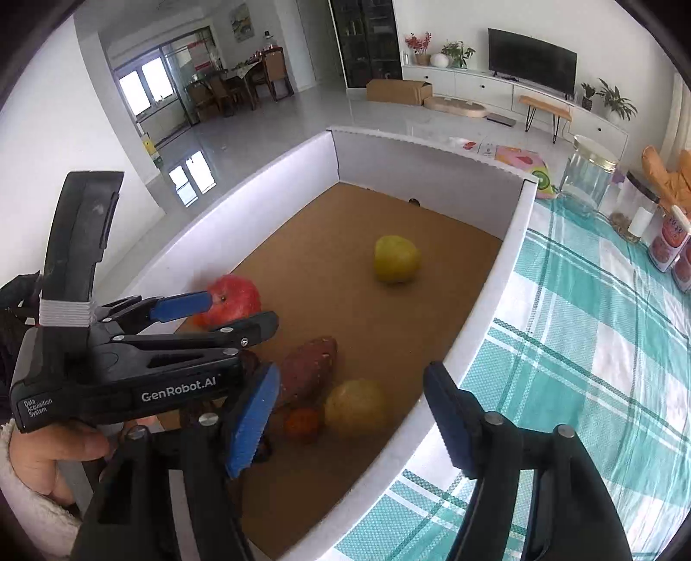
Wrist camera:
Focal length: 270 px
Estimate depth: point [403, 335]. 10.0 inches
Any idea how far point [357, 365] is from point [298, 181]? 10.5 inches
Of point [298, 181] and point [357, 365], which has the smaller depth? Point [357, 365]
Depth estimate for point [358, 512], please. 3.9 inches
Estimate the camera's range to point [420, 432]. 4.7 inches
